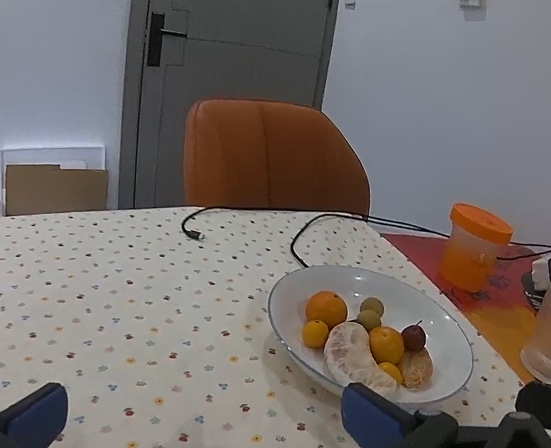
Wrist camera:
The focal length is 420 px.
- For my depth test, please say which of the spot at (171, 17) and the spot at (125, 305) is the farther object. Reply in plain English.
- The spot at (171, 17) sits farther back.
- For my depth test, please say which of the spot at (529, 298) and the spot at (114, 26) is the farther object. Reply in plain English.
- The spot at (114, 26) sits farther back.
- For my depth test, please say which of the spot at (52, 18) and the spot at (394, 362) is the farther object. Reply in plain English.
- The spot at (52, 18) sits farther back.
- What's the depth of the spot at (449, 169) in this frame? Reply in plain English.
- It's roughly 119.5 centimetres from the lens.
- how far away is the spot at (125, 305) from the spot at (171, 17)
Reply in plain English.
- ~147.8 centimetres
